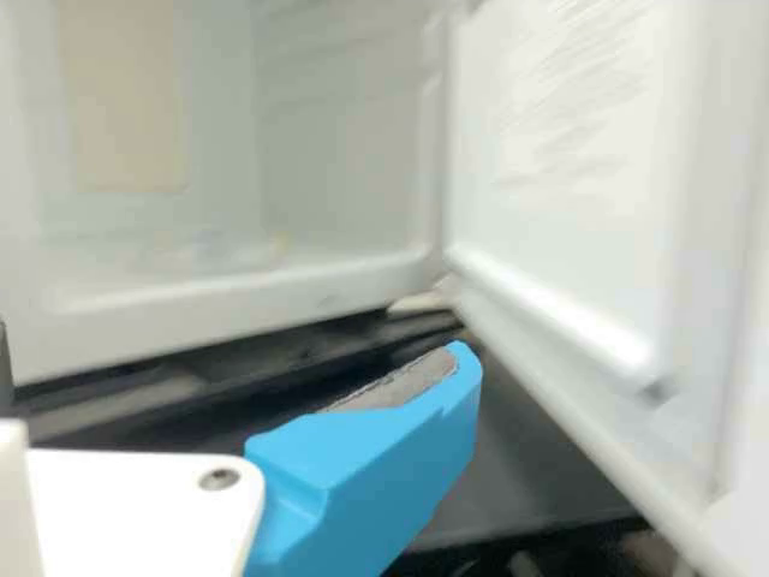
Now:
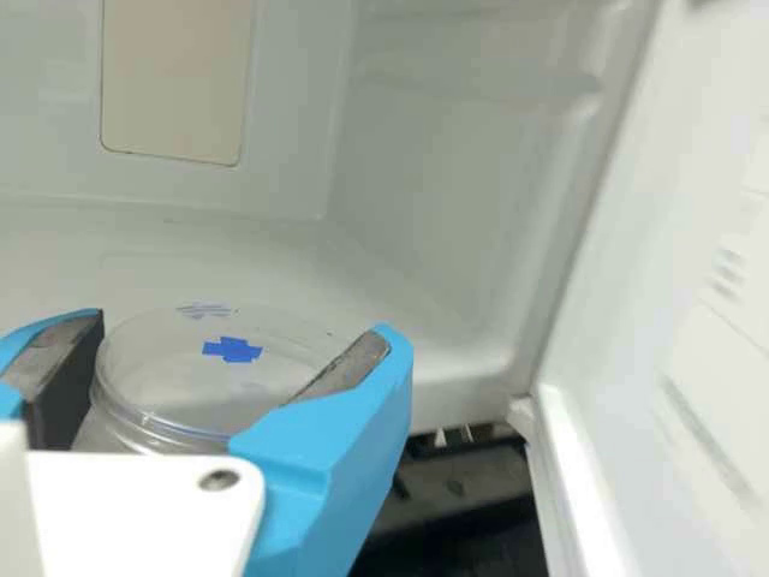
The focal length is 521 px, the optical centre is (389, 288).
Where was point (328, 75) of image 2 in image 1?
[241, 110]
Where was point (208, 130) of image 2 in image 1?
[158, 164]
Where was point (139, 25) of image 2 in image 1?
[94, 91]
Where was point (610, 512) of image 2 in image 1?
[494, 263]
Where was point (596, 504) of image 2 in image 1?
[488, 266]
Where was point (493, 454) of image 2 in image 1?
[431, 318]
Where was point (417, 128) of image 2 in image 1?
[324, 128]
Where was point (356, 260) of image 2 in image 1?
[299, 235]
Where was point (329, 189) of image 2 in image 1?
[260, 197]
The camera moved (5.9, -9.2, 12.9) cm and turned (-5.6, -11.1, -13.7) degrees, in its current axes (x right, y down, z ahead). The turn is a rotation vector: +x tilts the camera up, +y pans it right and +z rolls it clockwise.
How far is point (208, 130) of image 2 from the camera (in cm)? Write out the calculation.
In image 1: (158, 164)
Lens distortion: small
Without the rotation = (158, 164) rotated by (5.6, 11.1, 13.7) degrees = (304, 79)
Disparity in x = 304 - 208 = 96 px
Pixels from centre = 304 - 389 = -85 px
Depth = (focal length × move right - pixels from centre × move ahead) / disparity = (521 × 5.9 - (-85) × 12.9) / 96 = (3073.9 - (-1096.5)) / 96 = 4170.4 / 96 = 43.4 cm
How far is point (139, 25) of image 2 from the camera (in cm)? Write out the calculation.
In image 1: (94, 91)
Lens distortion: small
Without the rotation = (94, 91) rotated by (5.6, 11.1, 13.7) degrees = (262, -3)
Disparity in x = 262 - 139 = 123 px
Pixels from centre = 262 - 389 = -127 px
Depth = (focal length × move right - pixels from centre × move ahead) / disparity = (521 × 5.9 - (-127) × 12.9) / 123 = (3073.9 - (-1638.3)) / 123 = 4712.2 / 123 = 38.3 cm
